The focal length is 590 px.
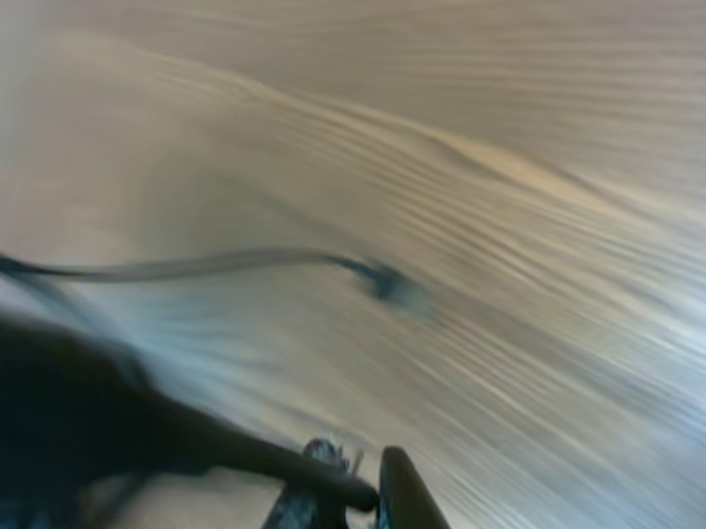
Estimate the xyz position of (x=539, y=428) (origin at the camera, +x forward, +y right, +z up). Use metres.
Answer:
(0.239, 0.076, -0.067)

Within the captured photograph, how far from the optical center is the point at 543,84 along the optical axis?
26.7cm

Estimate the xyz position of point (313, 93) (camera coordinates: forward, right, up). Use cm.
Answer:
(36.5, -2.4, 10.6)

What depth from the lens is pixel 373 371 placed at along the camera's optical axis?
296mm

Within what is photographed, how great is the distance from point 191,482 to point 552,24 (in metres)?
0.329

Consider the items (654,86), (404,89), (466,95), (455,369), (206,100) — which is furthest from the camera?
(206,100)

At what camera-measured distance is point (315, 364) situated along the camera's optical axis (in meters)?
0.322

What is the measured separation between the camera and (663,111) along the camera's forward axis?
231 mm

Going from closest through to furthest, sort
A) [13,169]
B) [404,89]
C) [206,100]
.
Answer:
[404,89] < [206,100] < [13,169]

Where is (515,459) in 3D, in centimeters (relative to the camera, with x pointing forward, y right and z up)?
(24.3, 6.8, -8.1)

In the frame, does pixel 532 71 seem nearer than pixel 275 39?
Yes

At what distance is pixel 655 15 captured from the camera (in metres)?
0.240

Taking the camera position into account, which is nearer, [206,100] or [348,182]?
[348,182]

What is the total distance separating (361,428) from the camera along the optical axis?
0.965ft

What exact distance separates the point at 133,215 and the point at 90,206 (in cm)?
7.6

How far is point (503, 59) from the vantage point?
0.284 m

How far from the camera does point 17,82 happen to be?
677mm

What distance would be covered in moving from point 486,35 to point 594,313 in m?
0.150

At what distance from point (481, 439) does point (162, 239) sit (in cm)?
28.4

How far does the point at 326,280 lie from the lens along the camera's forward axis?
0.327 metres

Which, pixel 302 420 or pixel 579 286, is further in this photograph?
pixel 302 420

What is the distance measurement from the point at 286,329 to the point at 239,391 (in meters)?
0.051

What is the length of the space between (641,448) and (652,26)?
0.171 metres
